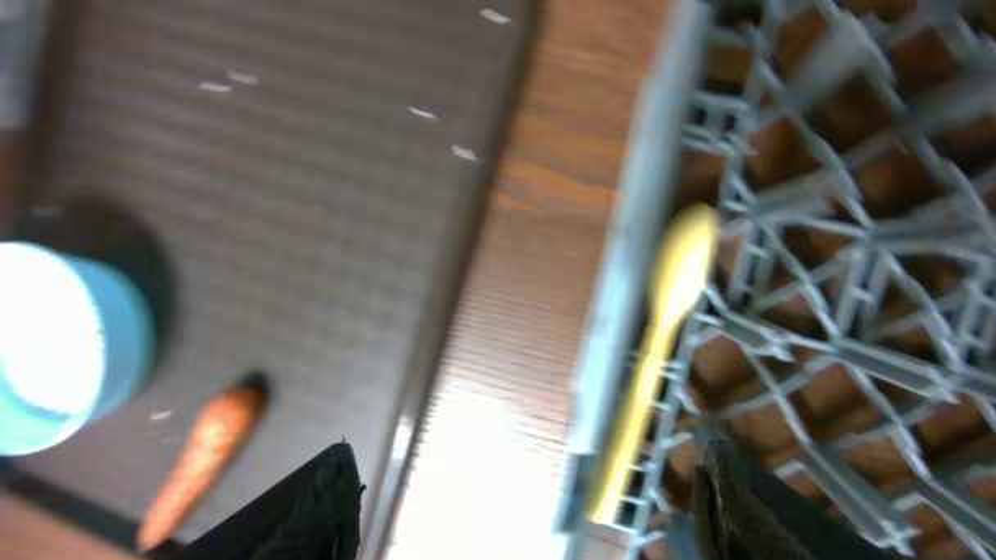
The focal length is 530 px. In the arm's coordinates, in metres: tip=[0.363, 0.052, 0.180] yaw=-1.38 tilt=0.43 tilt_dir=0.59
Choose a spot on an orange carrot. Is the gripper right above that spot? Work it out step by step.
Orange carrot: at (226, 418)
Where the gripper would land: (585, 346)
Offset right in the image ≈ -0.200 m
Offset up in the image ≈ -0.043 m
Image right, in the arm's axes = (cos(yaw), sin(yaw)) = (cos(-1.38), sin(-1.38)) = (0.190, -0.982)
Image up, in the arm's axes = (-sin(yaw), cos(yaw)) = (0.982, 0.190)
Move = offset right × image right + offset up × image up = -0.200 × (0.190, -0.982) + (-0.043) × (0.982, 0.190) = (-0.080, 0.188) m
Goal = tip + move = (0.363, 0.052) + (-0.080, 0.188) = (0.283, 0.240) m
Distance to move = √((-0.080)² + 0.188²) = 0.204 m
Lined up (within 0.02 m)? 0.204 ≥ 0.02, so no
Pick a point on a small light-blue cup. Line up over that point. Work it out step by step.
Small light-blue cup: at (77, 334)
Where the gripper would land: (585, 346)
Offset right in the image ≈ -0.316 m
Offset up in the image ≈ 0.000 m
Image right, in the arm's axes = (cos(yaw), sin(yaw)) = (cos(-1.38), sin(-1.38)) = (0.190, -0.982)
Image up, in the arm's axes = (-sin(yaw), cos(yaw)) = (0.982, 0.190)
Move = offset right × image right + offset up × image up = -0.316 × (0.190, -0.982) + 0.000 × (0.982, 0.190) = (-0.060, 0.310) m
Goal = tip + move = (0.363, 0.052) + (-0.060, 0.310) = (0.303, 0.362) m
Distance to move = √((-0.060)² + 0.310²) = 0.316 m
Lined up already (within 0.02 m)? 0.316 ≥ 0.02, so no
